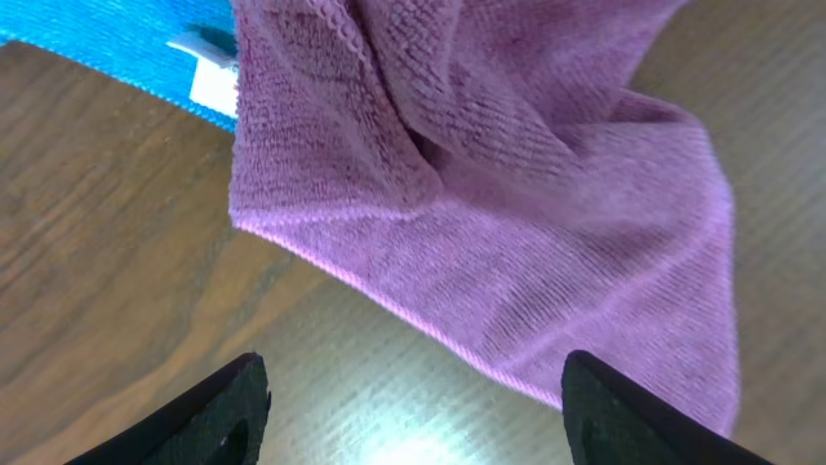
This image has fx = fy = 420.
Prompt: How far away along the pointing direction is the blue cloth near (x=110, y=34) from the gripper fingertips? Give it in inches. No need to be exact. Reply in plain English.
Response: The approach-axis offset between the TCP and the blue cloth near (x=110, y=34) is 3 in.

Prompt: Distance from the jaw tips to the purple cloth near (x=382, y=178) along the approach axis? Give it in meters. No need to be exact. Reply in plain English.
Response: The forward distance from the fingertips along the gripper's axis to the purple cloth near (x=382, y=178) is 0.05 m.

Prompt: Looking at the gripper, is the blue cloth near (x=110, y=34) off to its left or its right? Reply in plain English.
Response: With respect to the fingers, the blue cloth near (x=110, y=34) is located on the left.

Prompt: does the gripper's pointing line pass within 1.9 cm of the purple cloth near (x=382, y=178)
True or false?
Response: false

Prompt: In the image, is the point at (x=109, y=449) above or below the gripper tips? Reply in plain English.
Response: The point at (x=109, y=449) appears below the gripper tips in the image.

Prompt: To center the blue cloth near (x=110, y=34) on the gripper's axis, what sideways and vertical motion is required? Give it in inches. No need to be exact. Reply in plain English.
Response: To line the gripper up with the blue cloth near (x=110, y=34) in its own frame, it should move 4 in to the left and 3 in up.

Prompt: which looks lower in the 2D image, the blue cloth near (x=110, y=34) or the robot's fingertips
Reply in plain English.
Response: In the 2D image, the robot's fingertips appear lower than the blue cloth near (x=110, y=34).

